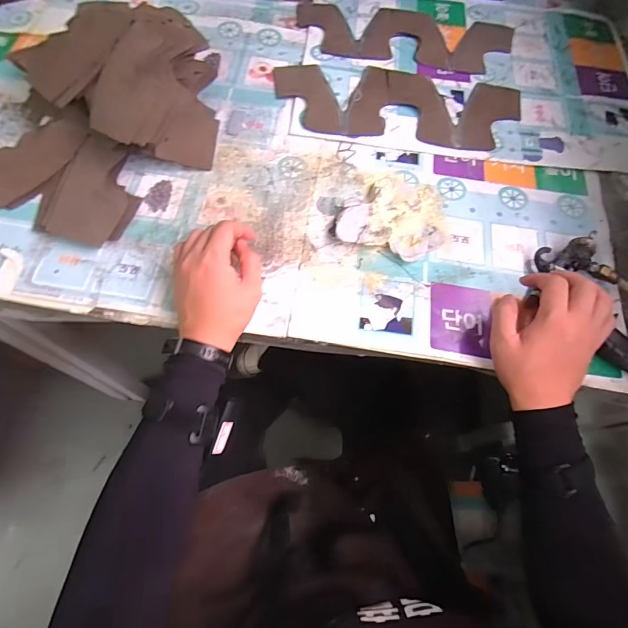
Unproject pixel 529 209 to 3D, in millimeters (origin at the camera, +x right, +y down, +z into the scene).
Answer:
(282, -137, 524)

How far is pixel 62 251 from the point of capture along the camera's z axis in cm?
46.5

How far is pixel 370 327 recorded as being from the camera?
17.39 inches

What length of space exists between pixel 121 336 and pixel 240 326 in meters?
0.53

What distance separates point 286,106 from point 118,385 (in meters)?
0.67

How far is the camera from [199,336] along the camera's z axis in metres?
0.40

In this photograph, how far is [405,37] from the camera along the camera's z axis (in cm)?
65.1

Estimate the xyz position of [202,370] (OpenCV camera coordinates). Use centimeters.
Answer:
(-10.6, 5.4, 37.9)

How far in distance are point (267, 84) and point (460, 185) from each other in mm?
325

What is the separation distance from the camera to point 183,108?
1.614 ft

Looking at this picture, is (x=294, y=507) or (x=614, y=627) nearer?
(x=614, y=627)

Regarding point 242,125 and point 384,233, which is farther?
point 242,125

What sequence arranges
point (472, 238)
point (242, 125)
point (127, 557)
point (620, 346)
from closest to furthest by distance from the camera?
point (127, 557) → point (620, 346) → point (472, 238) → point (242, 125)

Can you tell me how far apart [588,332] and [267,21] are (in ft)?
2.20

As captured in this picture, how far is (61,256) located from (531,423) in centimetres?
54.9

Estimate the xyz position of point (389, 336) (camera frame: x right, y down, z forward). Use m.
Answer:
(0.083, 0.024, 0.438)

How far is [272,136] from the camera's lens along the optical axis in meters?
0.56

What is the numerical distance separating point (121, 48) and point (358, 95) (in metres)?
0.32

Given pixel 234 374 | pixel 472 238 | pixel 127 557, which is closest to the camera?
pixel 127 557

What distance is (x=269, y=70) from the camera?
618mm

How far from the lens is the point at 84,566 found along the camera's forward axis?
31.6cm

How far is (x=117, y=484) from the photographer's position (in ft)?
1.14

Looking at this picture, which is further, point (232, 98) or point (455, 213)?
point (232, 98)
